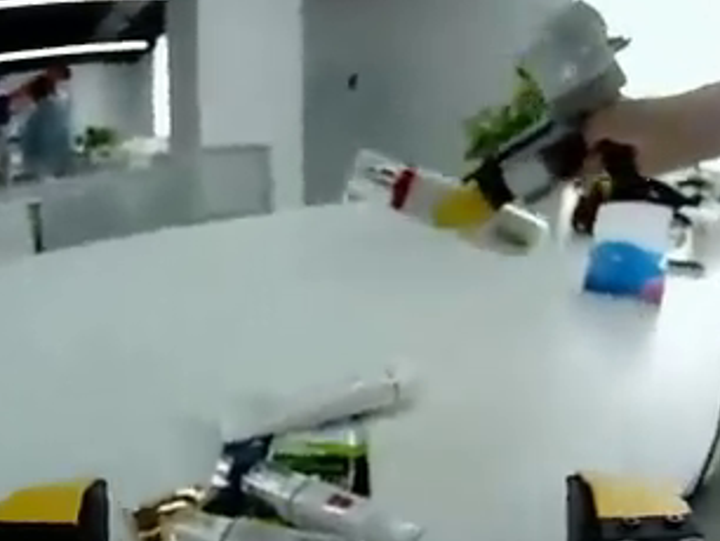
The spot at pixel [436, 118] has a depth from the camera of 115.7 in.
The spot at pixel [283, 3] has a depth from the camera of 107.0 in.
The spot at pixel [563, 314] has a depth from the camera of 25.3 in.
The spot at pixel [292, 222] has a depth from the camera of 47.6 in.
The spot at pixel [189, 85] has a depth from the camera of 104.4 in.
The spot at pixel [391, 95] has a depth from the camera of 123.8 in.
